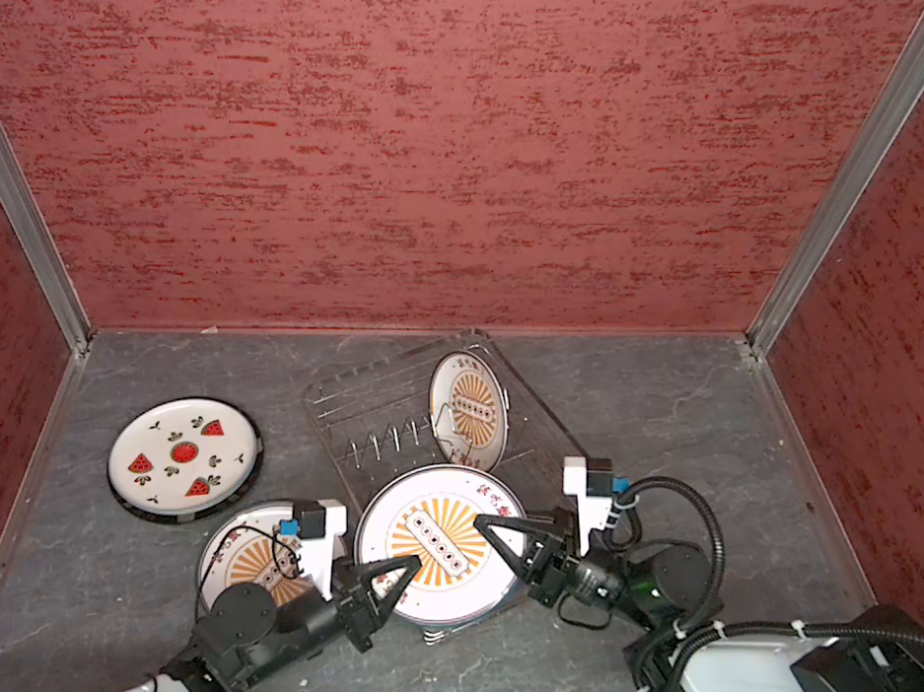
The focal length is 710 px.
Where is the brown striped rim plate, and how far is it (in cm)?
(178, 459), 104.1 cm
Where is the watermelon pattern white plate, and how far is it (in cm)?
(181, 457), 104.3 cm
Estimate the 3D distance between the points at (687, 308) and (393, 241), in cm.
53.6
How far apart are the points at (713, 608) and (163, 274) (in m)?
0.955
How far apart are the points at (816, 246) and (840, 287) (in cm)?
8.5
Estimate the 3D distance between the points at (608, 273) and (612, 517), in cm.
59.6
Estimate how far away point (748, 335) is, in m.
1.293
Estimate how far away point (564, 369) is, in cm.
120.9
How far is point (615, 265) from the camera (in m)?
1.172
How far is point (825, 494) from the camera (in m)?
1.111
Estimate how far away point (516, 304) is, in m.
1.234
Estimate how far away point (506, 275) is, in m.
1.190
